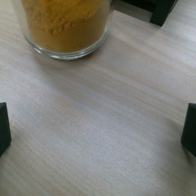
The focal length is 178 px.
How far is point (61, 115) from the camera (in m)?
0.14
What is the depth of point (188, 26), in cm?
19.1
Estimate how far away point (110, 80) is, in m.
0.16
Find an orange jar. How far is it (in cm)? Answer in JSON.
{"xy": [66, 24], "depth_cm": 12.7}
